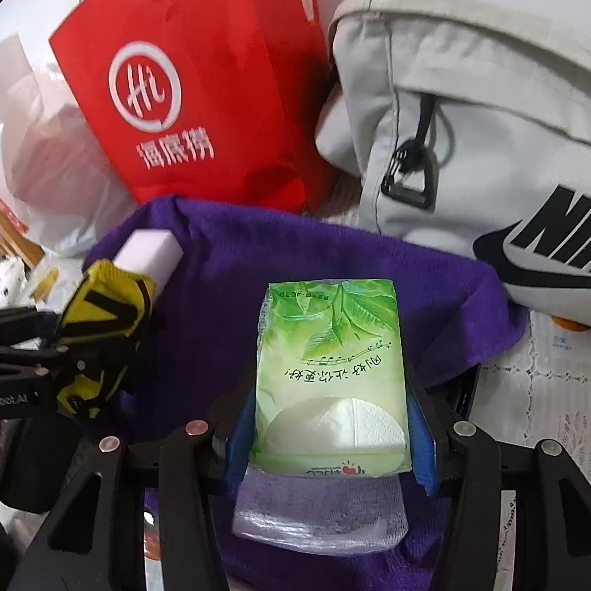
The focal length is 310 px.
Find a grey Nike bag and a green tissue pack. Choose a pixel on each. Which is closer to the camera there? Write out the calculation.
Grey Nike bag: at (504, 140), depth: about 11.6 cm
Green tissue pack: at (331, 398), depth: about 9.3 cm
Compare the depths: 9.3 < 11.6
Closer: green tissue pack
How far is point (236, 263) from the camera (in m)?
0.242
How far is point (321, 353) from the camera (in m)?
0.102
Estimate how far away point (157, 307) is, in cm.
22.1
